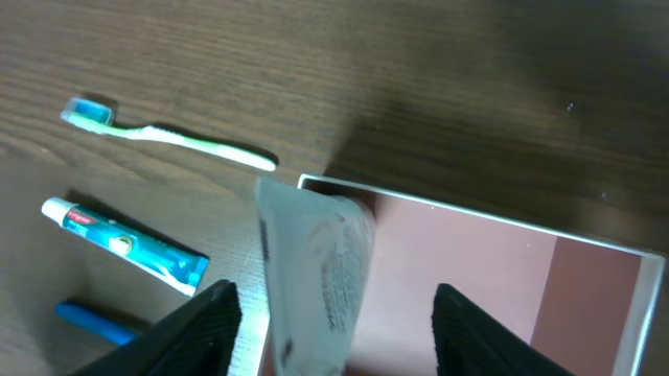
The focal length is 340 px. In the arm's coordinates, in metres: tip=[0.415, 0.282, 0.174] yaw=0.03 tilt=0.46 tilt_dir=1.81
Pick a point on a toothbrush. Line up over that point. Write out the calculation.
Toothbrush: pixel (89, 115)
Going straight down, the gripper lands at: (355, 234)
Gap right in the picture ≈ -0.226 m
Gap up in the picture ≈ 0.099 m
Picture right, in the arm's axes = (cos(yaw), sin(yaw)) = (cos(0.03), sin(0.03)) = (1.000, 0.030)
Picture up, in the arm's axes = (-sin(yaw), cos(yaw)) = (-0.030, 1.000)
Move = gap right × picture right + gap up × picture up = -0.226 × (1.000, 0.030) + 0.099 × (-0.030, 1.000) = (-0.229, 0.092) m
Target = tip + move = (0.415, 0.282) + (-0.229, 0.092) = (0.186, 0.374) m
Length of the move = √((-0.229)² + 0.092²) = 0.247 m
Lined up before moving (within 0.02 m)? 0.247 ≥ 0.02, so no
